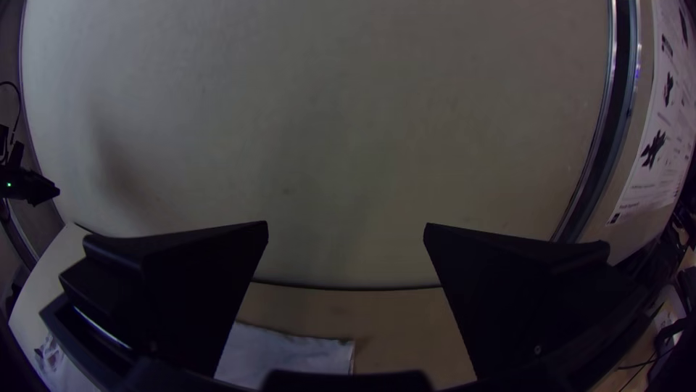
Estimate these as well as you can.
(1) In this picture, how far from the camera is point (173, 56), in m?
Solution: 0.236 m
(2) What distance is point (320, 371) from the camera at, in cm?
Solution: 25.1 cm
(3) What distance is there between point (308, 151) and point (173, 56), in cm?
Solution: 21.9 cm
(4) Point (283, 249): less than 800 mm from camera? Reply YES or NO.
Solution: YES
